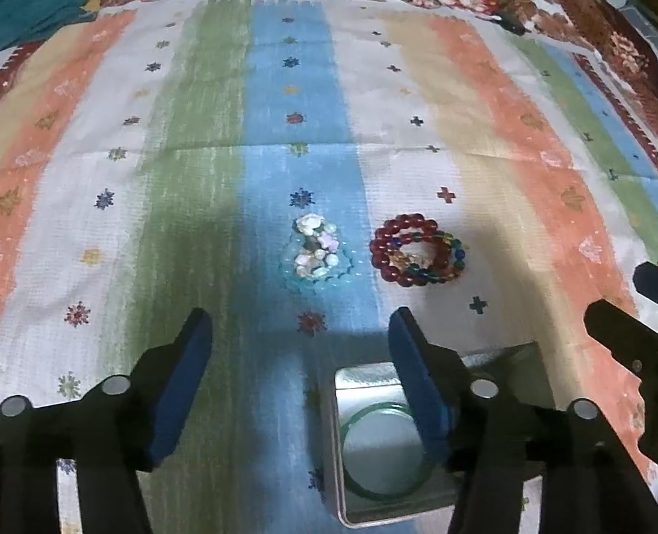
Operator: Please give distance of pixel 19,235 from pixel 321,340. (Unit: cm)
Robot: 30.2 centimetres
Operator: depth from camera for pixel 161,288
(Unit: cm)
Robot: I'd say 26.8 centimetres.
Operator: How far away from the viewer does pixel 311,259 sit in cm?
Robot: About 30.2 centimetres.
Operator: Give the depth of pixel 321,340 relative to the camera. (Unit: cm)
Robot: Approximately 27.4 centimetres.
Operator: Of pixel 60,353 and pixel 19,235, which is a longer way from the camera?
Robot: Pixel 19,235 is more distant.
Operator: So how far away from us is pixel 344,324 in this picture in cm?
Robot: The depth is 28.1 centimetres.
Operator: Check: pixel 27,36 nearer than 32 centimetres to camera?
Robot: No.
